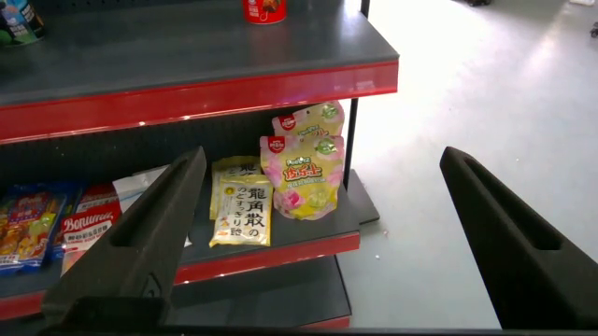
For the yellow packet at (241, 225), the width is 4.7 inches.
Looking through the camera, the red can at (258, 15) is about 18.2 inches away.
The distance from the green can at (21, 24) to the red can at (258, 15) is 13.2 inches.
The z-distance from the camera to the green can at (21, 24) is 17.3 inches.
